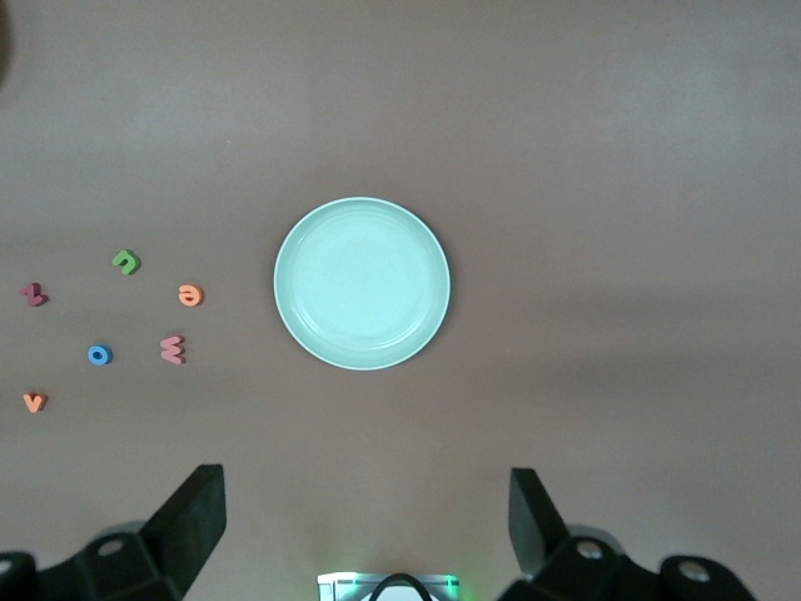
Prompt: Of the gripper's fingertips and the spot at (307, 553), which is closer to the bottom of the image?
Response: the spot at (307, 553)

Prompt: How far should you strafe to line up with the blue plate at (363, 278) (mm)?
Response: left: 31 mm

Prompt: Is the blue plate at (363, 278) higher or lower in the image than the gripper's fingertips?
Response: higher

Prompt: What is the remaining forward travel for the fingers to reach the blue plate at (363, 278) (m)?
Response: about 0.404 m

